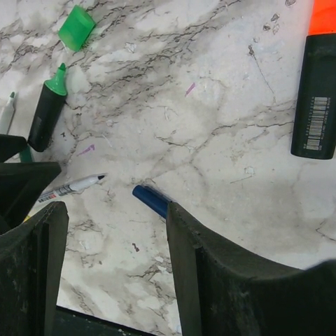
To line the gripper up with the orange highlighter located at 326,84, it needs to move 12 cm right.
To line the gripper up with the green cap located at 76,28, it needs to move 4 cm left.
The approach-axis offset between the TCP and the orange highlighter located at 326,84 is 7 cm.
